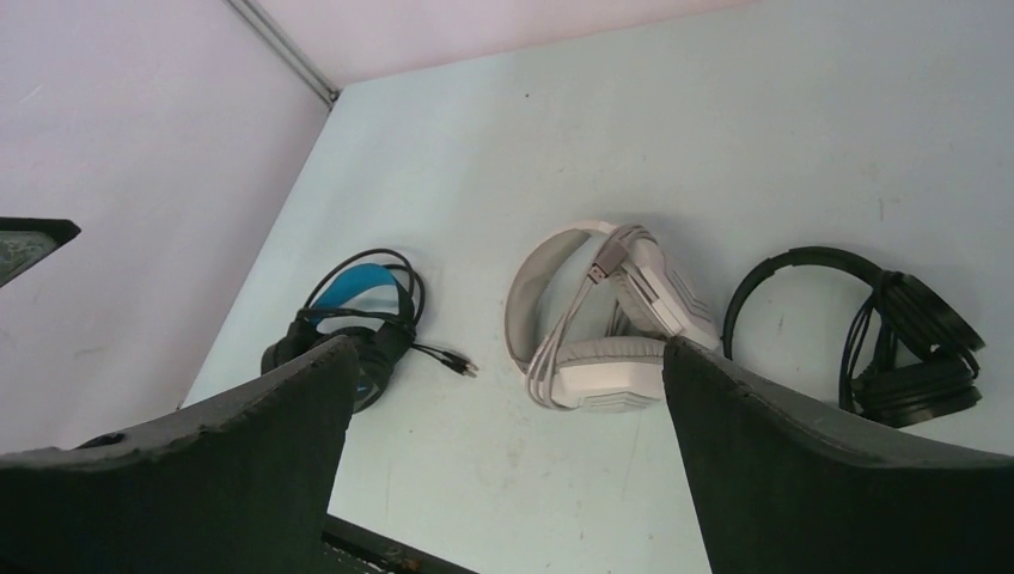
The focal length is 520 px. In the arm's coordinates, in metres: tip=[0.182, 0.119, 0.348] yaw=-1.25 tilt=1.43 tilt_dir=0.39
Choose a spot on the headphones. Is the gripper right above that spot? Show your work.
Headphones: at (600, 373)
Where the gripper would land: (699, 502)
Error right in the image: about -0.044 m
Error up in the image: about 0.085 m
Image right, in the arm's axes = (cos(yaw), sin(yaw)) = (cos(-1.25), sin(-1.25)) = (0.315, -0.949)
Image up, in the arm's axes = (-sin(yaw), cos(yaw)) = (0.949, 0.315)
Move = error right * image right + error up * image up = -0.044 * (0.315, -0.949) + 0.085 * (0.949, 0.315) = (0.067, 0.069) m
Goal = tip + move = (0.182, 0.119) + (0.067, 0.069) = (0.249, 0.188) m
Distance to move = sqrt(0.067^2 + 0.069^2) = 0.096 m
Lined up (within 0.02 m)? 0.096 >= 0.02, so no
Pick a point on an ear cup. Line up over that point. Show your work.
Ear cup: at (635, 307)
Where the gripper would land: (699, 502)
Error right in the image: about -0.013 m
Error up in the image: about 0.142 m
Image right, in the arm's axes = (cos(yaw), sin(yaw)) = (cos(-1.25), sin(-1.25)) = (0.315, -0.949)
Image up, in the arm's axes = (-sin(yaw), cos(yaw)) = (0.949, 0.315)
Move = error right * image right + error up * image up = -0.013 * (0.315, -0.949) + 0.142 * (0.949, 0.315) = (0.131, 0.057) m
Goal = tip + move = (0.182, 0.119) + (0.131, 0.057) = (0.313, 0.176) m
Distance to move = sqrt(0.131^2 + 0.057^2) = 0.143 m
Lined up before moving (within 0.02 m)? 0.143 >= 0.02, so no
